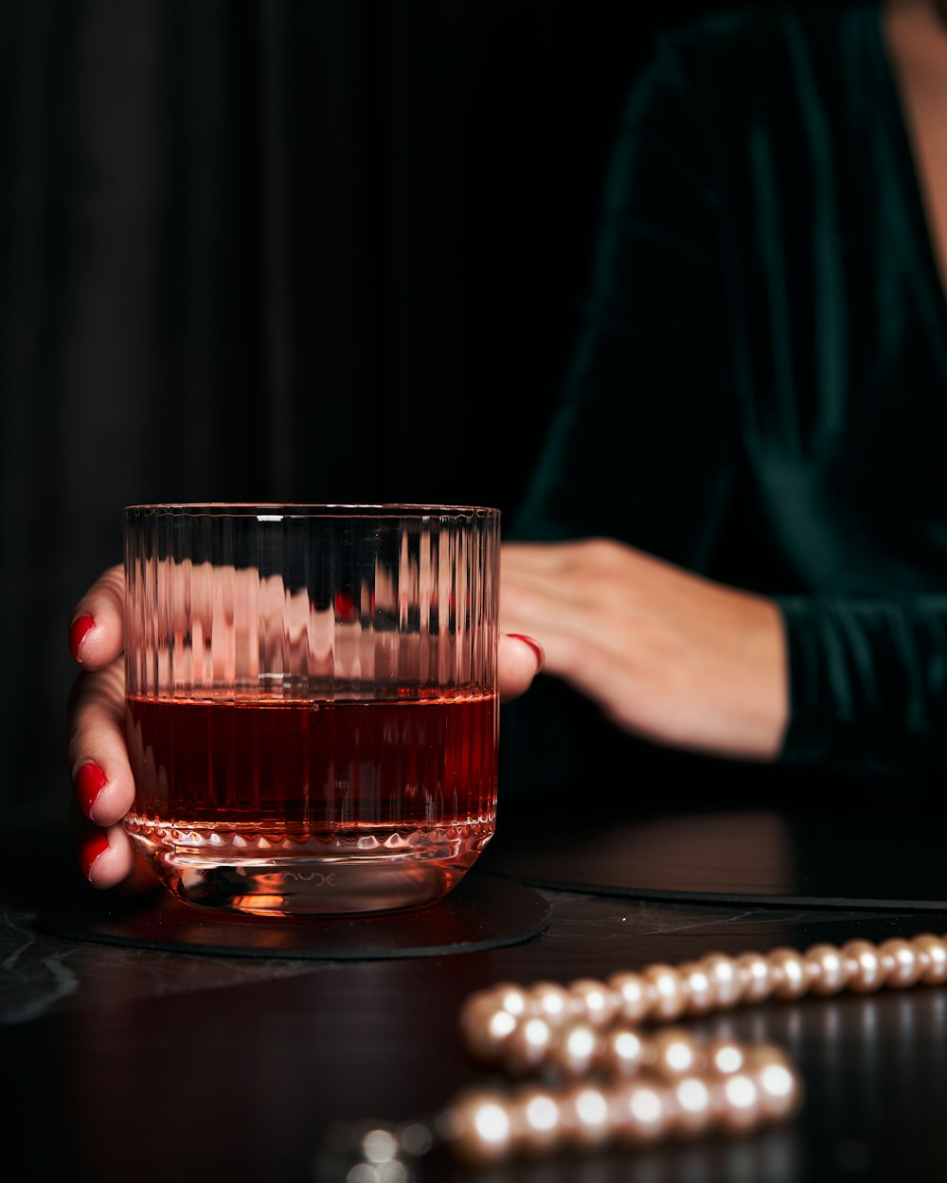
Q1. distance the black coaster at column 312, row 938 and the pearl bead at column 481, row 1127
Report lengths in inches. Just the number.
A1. 5.2

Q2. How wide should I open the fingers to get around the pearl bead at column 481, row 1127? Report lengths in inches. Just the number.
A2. 0.5

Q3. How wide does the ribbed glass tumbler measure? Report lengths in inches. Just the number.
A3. 3.3

